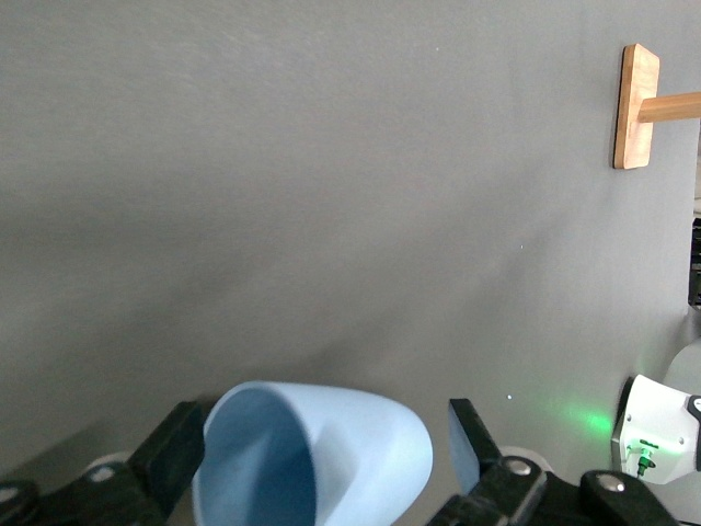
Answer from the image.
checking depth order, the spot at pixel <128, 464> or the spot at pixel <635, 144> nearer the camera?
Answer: The spot at pixel <128, 464>
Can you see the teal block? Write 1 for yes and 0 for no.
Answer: 0
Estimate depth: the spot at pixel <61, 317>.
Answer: Approximately 0.149 m
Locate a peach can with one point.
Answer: No peach can in this image
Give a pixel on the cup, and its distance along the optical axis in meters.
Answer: <330, 456>, 0.161 m
